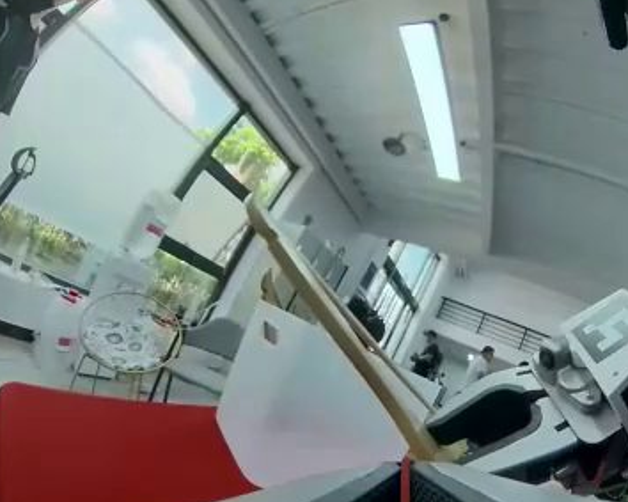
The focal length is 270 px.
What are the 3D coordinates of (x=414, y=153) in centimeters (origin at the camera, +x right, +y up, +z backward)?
(97.0, 105.7, -270.2)

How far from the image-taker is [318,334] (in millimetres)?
349

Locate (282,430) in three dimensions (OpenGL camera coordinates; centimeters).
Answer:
(-5.5, -23.0, -31.5)

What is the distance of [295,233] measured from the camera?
9.774 feet

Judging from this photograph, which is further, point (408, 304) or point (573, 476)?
point (408, 304)

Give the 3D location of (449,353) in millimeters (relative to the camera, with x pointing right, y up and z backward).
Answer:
(2293, -1739, -3976)

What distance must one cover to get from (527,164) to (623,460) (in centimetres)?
255.1

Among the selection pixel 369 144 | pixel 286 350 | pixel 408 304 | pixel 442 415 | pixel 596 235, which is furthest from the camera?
pixel 408 304

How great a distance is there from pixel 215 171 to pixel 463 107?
2380 mm

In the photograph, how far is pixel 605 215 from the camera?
154.6 centimetres

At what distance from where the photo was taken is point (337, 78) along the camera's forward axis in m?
2.442

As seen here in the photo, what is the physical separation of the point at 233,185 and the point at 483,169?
8.208 feet

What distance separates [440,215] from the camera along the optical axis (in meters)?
3.311

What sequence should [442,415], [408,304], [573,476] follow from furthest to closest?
[408,304] → [442,415] → [573,476]

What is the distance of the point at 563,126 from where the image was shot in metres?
1.387

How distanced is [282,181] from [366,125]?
1248 millimetres

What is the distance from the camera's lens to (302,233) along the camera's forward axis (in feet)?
9.635

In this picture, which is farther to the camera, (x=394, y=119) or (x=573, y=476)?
(x=394, y=119)

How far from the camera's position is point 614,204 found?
1.411 meters

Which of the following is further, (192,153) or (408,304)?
(408,304)

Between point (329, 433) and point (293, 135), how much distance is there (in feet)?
10.444

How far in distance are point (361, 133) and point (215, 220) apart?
179.1 cm

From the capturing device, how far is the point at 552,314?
120.67 inches
